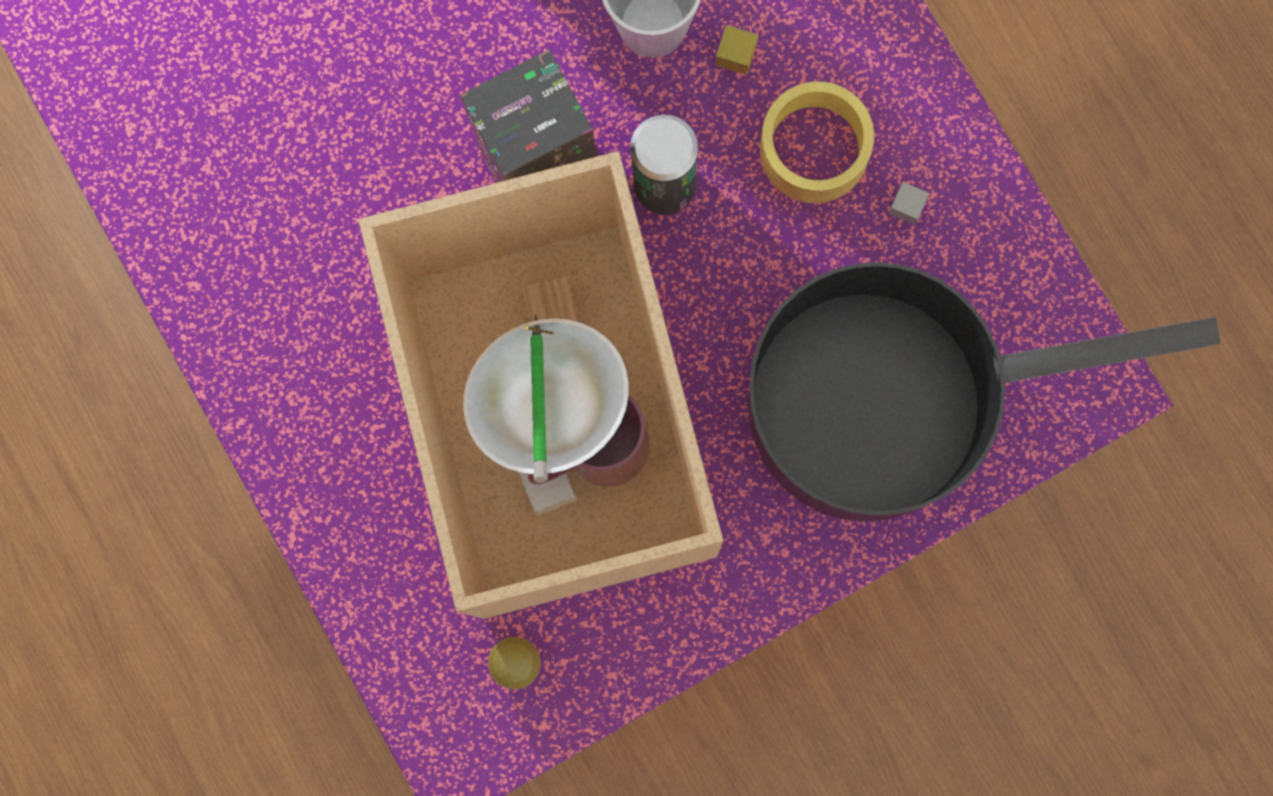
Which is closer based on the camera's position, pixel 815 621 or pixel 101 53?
pixel 101 53

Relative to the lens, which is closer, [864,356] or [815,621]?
[864,356]

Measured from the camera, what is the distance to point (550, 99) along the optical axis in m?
1.59

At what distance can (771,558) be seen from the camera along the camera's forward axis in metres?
1.74

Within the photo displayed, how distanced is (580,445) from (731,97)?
0.36 m

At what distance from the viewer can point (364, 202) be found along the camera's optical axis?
178.3 centimetres

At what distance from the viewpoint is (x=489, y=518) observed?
1743 millimetres

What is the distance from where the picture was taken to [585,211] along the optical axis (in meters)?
1.69

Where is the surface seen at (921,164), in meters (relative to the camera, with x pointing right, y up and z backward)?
(0.242, 0.198, -1.778)

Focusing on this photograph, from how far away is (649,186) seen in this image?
1679mm

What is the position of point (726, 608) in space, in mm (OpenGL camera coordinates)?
(75, -174, -1733)

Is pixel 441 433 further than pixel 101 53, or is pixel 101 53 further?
pixel 101 53

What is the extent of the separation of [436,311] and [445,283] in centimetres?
2.6

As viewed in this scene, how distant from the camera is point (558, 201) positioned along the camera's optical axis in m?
1.63

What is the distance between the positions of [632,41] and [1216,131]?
3.515 feet

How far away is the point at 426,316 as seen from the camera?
5.793 ft

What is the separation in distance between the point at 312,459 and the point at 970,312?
55.8cm
